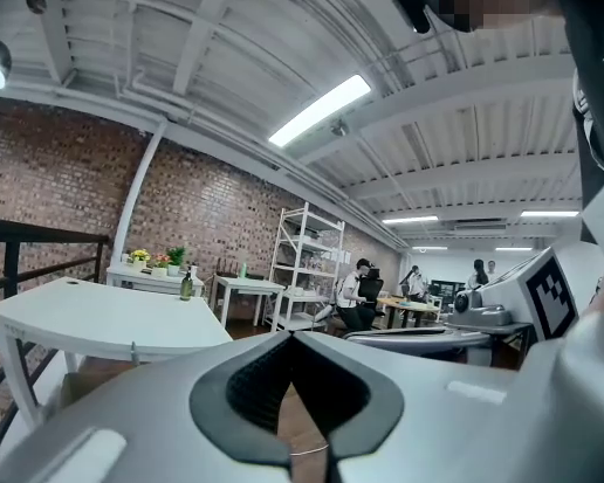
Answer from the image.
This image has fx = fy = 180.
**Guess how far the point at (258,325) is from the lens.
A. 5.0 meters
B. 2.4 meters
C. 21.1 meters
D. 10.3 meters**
B

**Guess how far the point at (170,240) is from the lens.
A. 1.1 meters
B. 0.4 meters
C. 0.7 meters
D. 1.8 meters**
D

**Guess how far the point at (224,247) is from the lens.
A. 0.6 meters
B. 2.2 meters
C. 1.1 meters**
B

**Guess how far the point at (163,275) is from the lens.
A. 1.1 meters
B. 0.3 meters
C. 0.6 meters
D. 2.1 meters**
A

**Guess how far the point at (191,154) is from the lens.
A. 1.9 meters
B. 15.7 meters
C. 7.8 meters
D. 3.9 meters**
A

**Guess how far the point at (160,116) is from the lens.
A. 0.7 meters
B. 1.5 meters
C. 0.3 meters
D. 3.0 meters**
B

